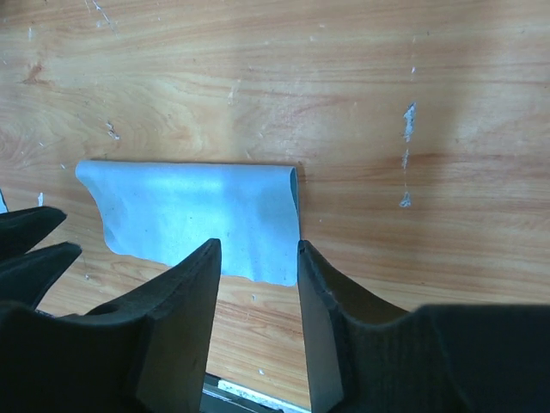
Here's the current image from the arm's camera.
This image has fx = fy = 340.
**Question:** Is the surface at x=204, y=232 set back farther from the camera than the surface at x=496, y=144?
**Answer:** Yes

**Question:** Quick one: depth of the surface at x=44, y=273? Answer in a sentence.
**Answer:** In this image, the depth of the surface at x=44, y=273 is roughly 6.6 inches.

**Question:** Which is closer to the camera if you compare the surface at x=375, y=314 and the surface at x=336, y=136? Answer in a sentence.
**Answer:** In the depth comparison of the surface at x=375, y=314 and the surface at x=336, y=136, the closer one is the surface at x=375, y=314.

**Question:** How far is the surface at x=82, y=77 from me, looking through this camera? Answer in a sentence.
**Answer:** From the look of it, the surface at x=82, y=77 is 7.4 inches from the camera.

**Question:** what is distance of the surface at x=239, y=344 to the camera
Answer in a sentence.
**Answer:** The depth of the surface at x=239, y=344 is 8.4 inches.

